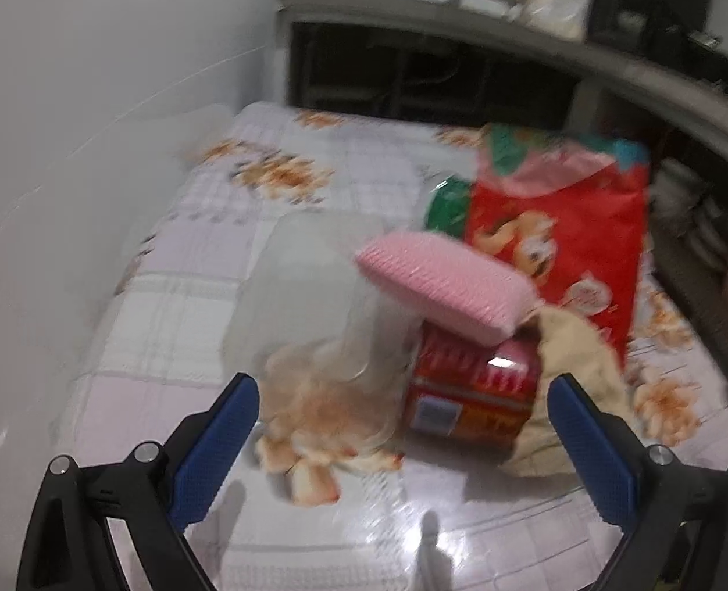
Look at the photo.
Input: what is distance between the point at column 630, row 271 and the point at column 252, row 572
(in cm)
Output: 30.3cm
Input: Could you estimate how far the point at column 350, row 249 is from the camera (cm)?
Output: 33.4cm
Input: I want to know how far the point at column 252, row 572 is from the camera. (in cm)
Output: 13.3cm
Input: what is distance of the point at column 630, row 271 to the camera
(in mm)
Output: 207mm
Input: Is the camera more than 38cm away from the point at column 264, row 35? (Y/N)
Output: Y
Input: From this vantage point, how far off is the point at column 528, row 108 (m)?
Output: 1.307m
